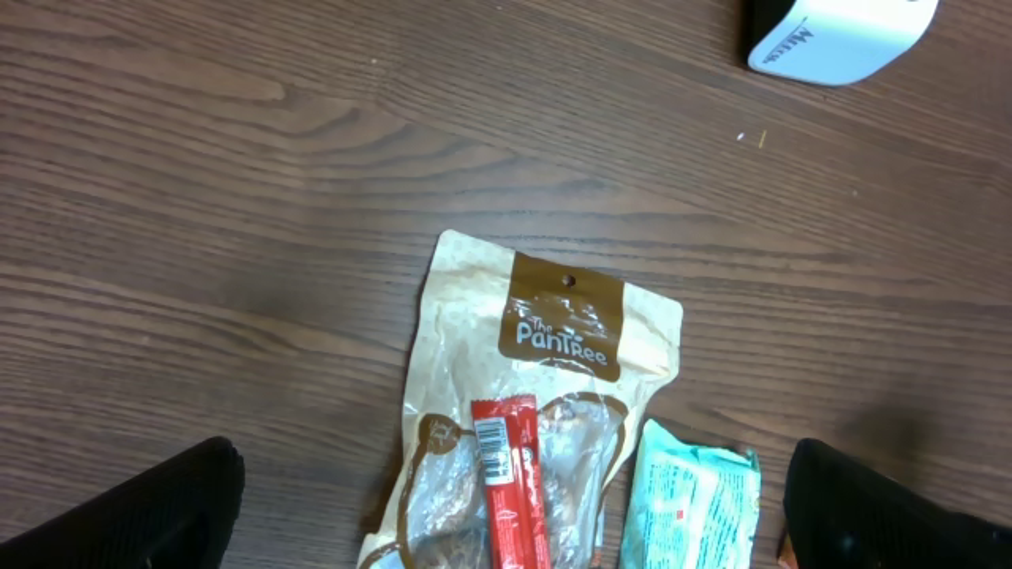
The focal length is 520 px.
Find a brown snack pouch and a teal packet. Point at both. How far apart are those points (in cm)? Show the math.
Brown snack pouch: pixel (539, 329), depth ≈ 27.3 cm
Teal packet: pixel (693, 504), depth ≈ 28.8 cm
Difference in the image plane ≈ 13.3 cm
Depth difference = 28.8 − 27.3 = 1.5 cm
Straight-line distance = √(difference in the image plane² + depth difference²) = √(13.3² + 1.5²) = 13.4 cm
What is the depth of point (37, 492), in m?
0.241
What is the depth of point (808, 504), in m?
0.076
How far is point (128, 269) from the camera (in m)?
0.252
